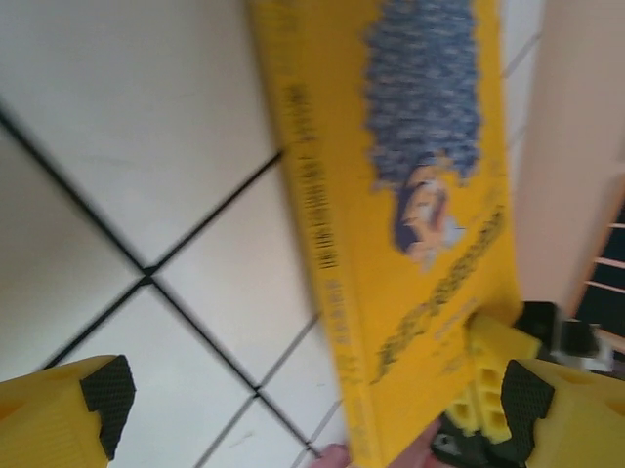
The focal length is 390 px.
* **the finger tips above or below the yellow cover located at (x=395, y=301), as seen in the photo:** below
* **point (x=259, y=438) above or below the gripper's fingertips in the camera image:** below
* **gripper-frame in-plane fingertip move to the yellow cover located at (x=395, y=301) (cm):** right: 3.5, down: 2.7
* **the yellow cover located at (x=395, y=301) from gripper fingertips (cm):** 8.1
